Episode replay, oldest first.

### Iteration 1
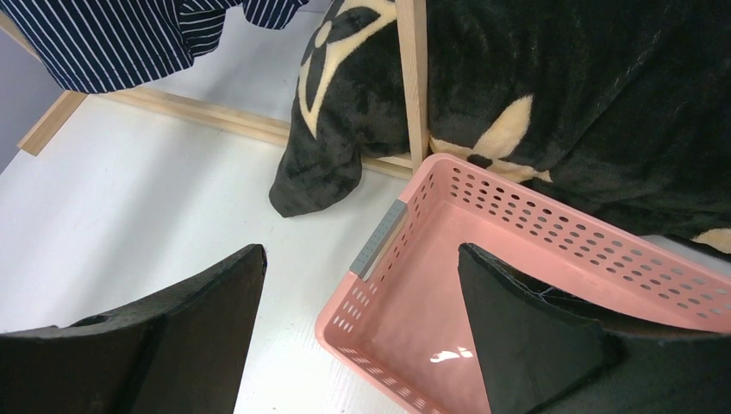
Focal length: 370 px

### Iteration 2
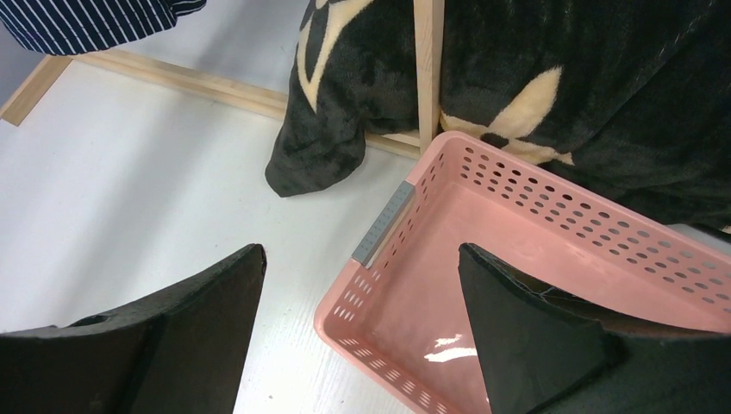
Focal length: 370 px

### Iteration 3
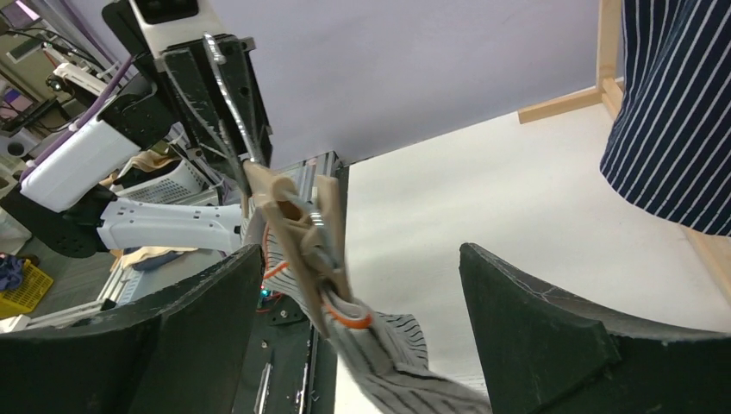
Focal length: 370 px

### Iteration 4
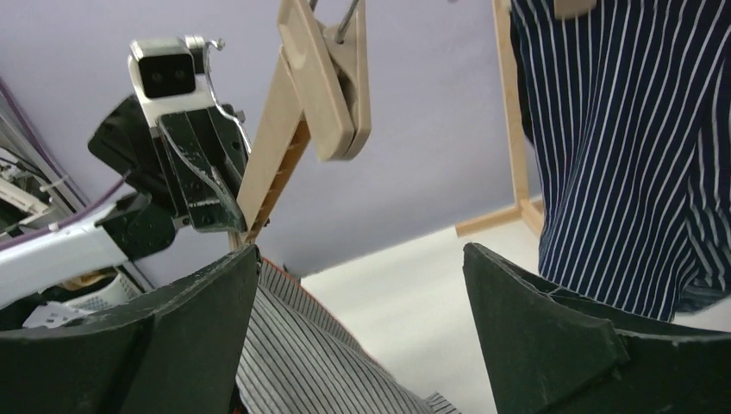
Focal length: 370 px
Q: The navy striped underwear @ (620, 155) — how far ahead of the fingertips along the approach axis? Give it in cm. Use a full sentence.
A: Along where the gripper points, the separation between its tips and the navy striped underwear @ (620, 155) is 8.8 centimetres.
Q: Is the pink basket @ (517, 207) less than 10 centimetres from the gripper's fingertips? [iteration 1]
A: no
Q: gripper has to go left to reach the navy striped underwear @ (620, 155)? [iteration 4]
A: no
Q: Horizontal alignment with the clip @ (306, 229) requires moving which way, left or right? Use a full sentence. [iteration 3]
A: To center on the clip @ (306, 229), the arm must translate left.
